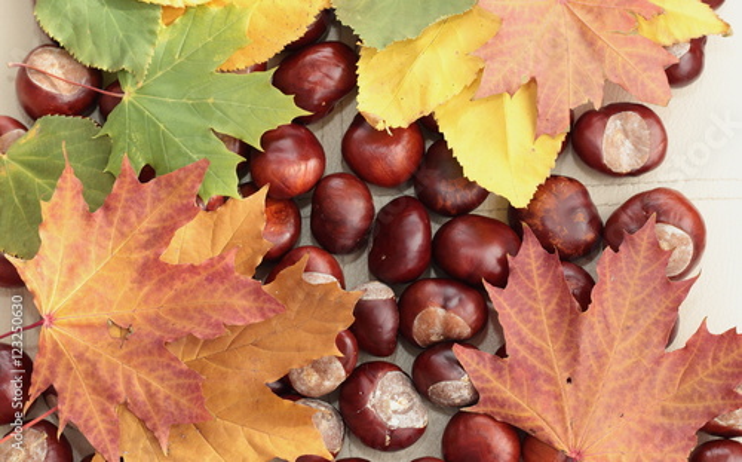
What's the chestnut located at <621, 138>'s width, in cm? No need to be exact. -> approx. 3 cm
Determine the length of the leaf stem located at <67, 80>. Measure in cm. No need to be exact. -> approx. 4 cm
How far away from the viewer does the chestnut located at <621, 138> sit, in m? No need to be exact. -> approx. 0.38 m
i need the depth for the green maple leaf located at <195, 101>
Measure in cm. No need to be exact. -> approx. 35 cm
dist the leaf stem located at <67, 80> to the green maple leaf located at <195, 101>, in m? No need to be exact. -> approx. 0.05 m
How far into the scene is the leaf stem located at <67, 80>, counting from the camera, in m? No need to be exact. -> approx. 0.36 m
